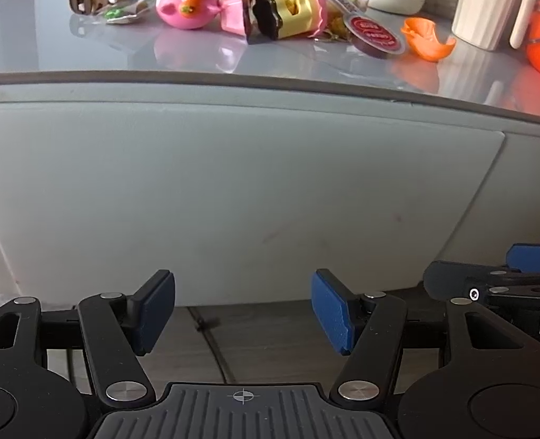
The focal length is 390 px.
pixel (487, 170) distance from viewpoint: 339 mm
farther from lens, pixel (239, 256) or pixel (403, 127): pixel (239, 256)
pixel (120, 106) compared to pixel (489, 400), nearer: pixel (489, 400)
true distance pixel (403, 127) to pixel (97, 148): 218 mm
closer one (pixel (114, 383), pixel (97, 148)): pixel (114, 383)
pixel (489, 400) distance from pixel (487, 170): 339 mm
